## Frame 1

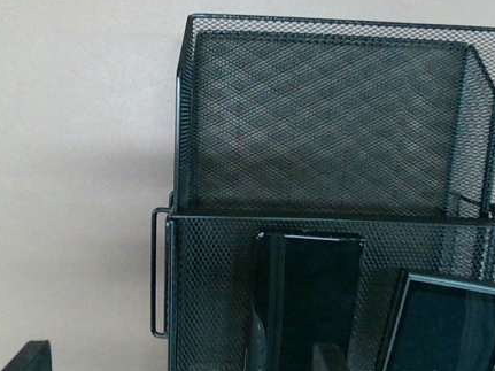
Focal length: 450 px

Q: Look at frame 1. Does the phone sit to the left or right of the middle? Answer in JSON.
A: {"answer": "right"}
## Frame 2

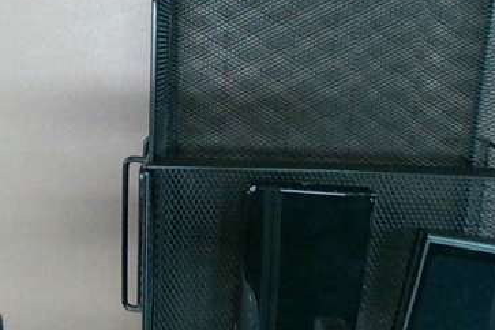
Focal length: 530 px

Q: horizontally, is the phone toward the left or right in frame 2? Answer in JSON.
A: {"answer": "right"}
